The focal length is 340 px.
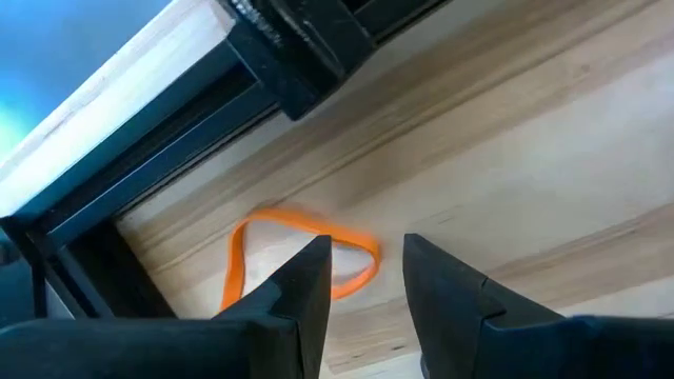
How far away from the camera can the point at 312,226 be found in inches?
4.42

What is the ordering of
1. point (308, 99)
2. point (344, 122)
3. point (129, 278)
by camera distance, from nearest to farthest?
point (308, 99)
point (344, 122)
point (129, 278)

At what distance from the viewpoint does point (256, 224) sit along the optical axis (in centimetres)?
11.8

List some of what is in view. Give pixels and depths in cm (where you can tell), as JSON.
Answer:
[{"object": "thin orange rubber band", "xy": [306, 225]}, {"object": "black frame rail", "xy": [191, 138], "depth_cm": 9.6}]

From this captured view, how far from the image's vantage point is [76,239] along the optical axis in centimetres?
11.8

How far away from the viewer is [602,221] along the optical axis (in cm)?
9.1

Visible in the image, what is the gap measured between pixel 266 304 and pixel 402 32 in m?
0.074

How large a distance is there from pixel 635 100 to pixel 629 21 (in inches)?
0.71

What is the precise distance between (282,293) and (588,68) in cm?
8.8

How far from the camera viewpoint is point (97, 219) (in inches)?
4.45

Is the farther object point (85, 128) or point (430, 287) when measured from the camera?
point (85, 128)

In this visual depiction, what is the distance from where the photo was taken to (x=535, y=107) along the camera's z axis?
0.087 m

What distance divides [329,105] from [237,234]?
56 millimetres

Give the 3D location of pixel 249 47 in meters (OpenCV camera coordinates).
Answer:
(-0.020, -0.032, 0.075)

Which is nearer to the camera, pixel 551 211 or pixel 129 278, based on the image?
pixel 551 211

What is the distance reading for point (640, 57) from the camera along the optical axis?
0.258ft

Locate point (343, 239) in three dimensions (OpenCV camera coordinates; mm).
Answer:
(1, 15, 111)

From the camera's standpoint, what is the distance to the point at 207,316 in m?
0.137
